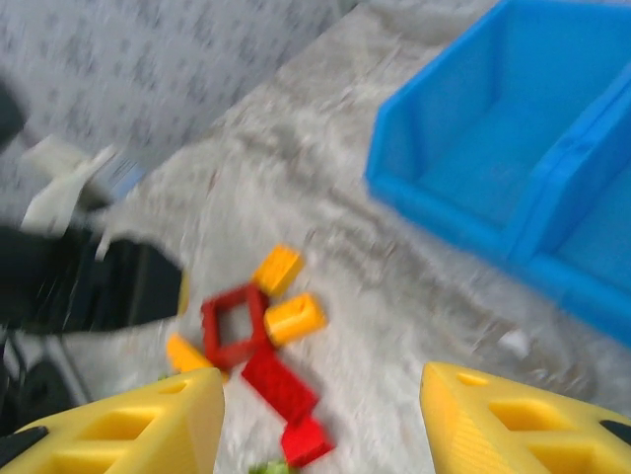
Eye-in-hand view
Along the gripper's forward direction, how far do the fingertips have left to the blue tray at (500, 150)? 340 mm
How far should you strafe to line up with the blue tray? right 197 mm
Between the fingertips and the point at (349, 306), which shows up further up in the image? the point at (349, 306)
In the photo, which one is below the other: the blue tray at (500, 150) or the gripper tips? the gripper tips
